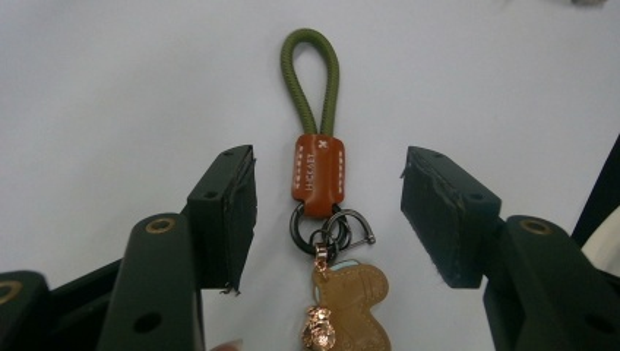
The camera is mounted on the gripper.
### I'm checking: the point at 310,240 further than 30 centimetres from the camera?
Nope.

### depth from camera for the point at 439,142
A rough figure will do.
About 18 centimetres.

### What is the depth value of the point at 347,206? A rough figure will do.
Depth: 16 centimetres.

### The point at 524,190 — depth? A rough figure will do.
About 18 centimetres.

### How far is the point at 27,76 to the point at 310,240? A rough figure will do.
My estimate is 16 centimetres.

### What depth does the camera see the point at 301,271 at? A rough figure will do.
The depth is 15 centimetres.

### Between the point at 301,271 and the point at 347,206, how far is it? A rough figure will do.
My estimate is 4 centimetres.

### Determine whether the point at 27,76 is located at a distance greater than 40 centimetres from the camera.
Nope.

